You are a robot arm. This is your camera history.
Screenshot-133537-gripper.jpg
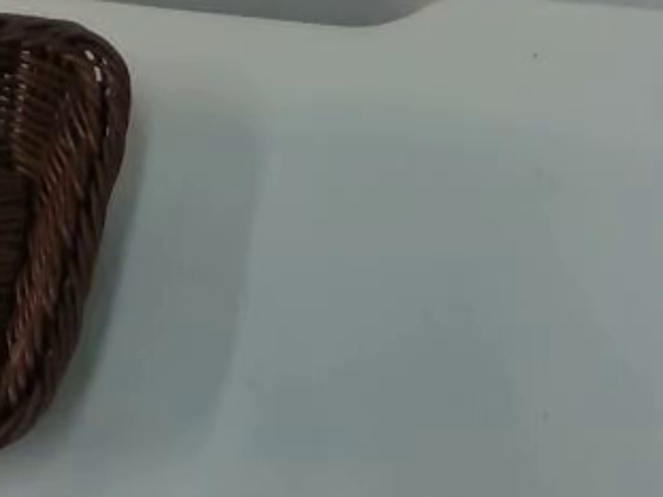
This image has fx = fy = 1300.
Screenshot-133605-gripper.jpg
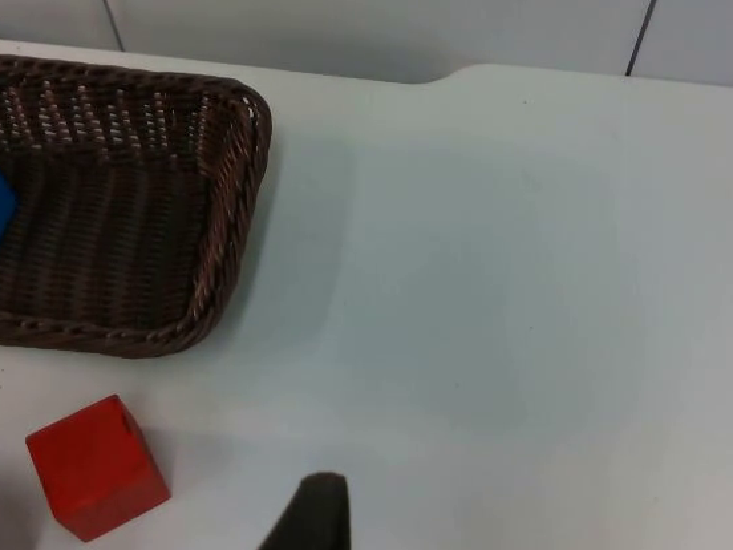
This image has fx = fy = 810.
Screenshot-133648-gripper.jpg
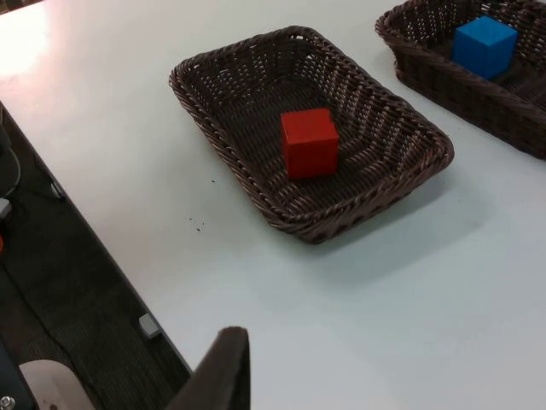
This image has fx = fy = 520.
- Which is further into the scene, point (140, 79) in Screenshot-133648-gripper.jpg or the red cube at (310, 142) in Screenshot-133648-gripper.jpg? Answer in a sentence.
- Between point (140, 79) in Screenshot-133648-gripper.jpg and the red cube at (310, 142) in Screenshot-133648-gripper.jpg, the object deeper in the scene is point (140, 79) in Screenshot-133648-gripper.jpg.
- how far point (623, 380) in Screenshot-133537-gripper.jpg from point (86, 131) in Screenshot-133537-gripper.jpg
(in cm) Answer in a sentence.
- The Euclidean distance from point (623, 380) in Screenshot-133537-gripper.jpg to point (86, 131) in Screenshot-133537-gripper.jpg measures 23 cm.
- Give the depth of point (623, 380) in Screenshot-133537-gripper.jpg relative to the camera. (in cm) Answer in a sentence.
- Point (623, 380) in Screenshot-133537-gripper.jpg appears at a camera distance of 51 cm.
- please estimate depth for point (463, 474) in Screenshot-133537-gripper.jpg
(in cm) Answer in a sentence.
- Point (463, 474) in Screenshot-133537-gripper.jpg sits 48 cm from the camera.
